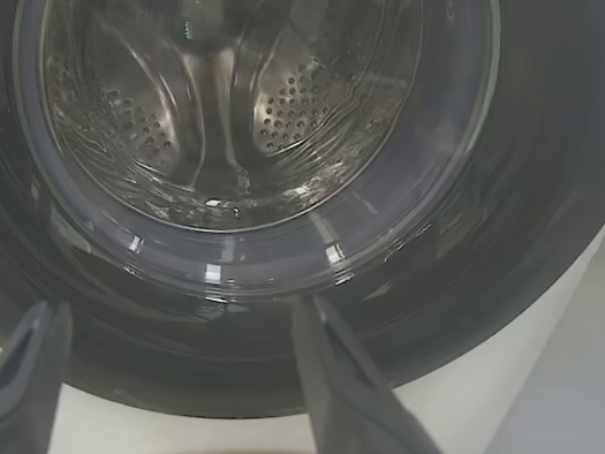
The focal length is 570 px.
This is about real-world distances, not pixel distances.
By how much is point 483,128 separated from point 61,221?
0.909 feet

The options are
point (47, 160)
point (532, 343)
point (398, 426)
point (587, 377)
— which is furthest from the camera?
point (587, 377)

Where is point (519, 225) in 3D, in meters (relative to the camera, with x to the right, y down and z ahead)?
(0.137, -0.001, 0.398)

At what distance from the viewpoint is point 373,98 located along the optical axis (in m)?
0.409

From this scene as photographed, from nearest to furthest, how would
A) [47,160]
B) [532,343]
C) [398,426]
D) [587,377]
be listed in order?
[398,426], [47,160], [532,343], [587,377]

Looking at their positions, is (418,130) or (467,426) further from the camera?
(467,426)

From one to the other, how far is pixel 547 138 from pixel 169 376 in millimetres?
292

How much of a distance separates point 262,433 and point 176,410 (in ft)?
0.396

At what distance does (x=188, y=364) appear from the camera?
1.325 ft

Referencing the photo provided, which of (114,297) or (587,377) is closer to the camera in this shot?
(114,297)

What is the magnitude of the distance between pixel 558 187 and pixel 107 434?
1.282 feet

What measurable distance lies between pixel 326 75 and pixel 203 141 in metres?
0.096

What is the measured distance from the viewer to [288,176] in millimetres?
433

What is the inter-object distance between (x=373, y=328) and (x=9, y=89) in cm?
29.0

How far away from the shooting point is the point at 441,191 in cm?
40.7

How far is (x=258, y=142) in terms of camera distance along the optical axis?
0.415m

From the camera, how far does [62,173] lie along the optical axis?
0.354 meters

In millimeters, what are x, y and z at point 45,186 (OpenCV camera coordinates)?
(-166, -26, 346)

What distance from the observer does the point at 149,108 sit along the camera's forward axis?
376 mm

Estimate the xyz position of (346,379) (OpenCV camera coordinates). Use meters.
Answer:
(0.006, 0.023, 0.088)

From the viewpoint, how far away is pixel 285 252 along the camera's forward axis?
0.442 metres

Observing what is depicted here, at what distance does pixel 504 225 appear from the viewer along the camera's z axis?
1.311ft

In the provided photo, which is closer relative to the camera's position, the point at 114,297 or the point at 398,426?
the point at 398,426
